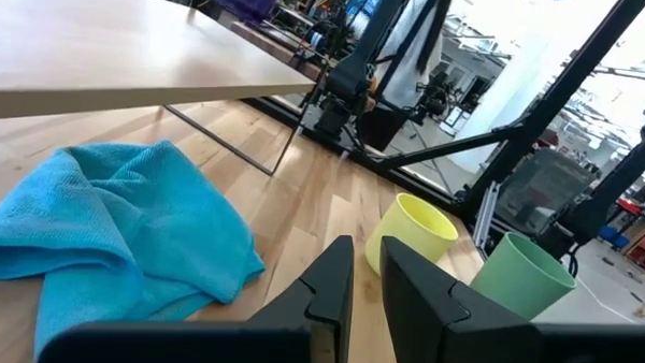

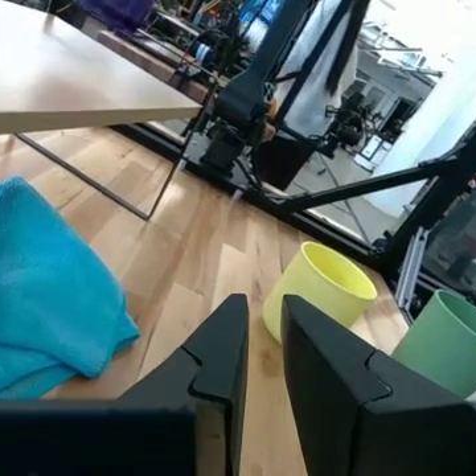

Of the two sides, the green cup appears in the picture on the right.
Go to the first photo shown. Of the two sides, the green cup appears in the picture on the right.
